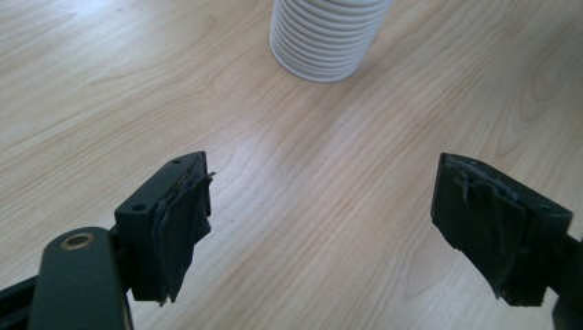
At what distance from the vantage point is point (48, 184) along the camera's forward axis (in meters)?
0.16

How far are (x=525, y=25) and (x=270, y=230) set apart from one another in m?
0.31

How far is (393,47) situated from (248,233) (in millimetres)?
187

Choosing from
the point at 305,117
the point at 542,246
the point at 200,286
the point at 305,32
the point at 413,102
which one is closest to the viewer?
the point at 542,246

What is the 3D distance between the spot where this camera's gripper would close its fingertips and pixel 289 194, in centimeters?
6.9

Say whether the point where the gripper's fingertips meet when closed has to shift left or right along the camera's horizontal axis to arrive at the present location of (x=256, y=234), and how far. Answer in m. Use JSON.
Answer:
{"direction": "left", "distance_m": 0.029}

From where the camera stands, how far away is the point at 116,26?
20.6 centimetres

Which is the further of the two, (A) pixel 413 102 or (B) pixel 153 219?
(A) pixel 413 102

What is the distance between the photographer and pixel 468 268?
177 millimetres

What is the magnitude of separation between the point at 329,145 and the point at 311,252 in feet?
0.23

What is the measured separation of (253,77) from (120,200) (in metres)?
0.11

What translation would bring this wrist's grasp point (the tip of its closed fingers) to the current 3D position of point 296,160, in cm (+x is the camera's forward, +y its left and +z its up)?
(7.6, 0.7, 0.5)

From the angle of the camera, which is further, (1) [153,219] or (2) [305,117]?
(2) [305,117]

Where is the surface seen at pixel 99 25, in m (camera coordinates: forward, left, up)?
(0.204, 0.132, 0.097)

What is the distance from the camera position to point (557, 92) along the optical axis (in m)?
0.25

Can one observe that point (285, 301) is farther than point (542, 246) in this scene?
Yes

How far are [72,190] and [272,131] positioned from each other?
11.7 centimetres

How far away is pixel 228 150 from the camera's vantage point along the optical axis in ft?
0.60

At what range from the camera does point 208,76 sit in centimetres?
20.2

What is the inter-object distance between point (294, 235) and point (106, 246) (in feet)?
0.38

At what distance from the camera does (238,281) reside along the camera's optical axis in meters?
0.15

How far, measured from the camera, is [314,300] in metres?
0.16

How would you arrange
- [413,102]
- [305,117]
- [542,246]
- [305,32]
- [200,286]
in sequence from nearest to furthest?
[542,246] → [200,286] → [305,32] → [305,117] → [413,102]

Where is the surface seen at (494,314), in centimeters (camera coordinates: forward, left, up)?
(16.9, -11.6, -8.5)

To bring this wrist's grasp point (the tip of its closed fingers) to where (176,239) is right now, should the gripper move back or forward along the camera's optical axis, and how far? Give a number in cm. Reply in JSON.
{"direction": "back", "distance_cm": 3.3}

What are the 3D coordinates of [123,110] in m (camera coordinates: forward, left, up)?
(0.182, 0.103, 0.034)

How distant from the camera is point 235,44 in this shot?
0.22m
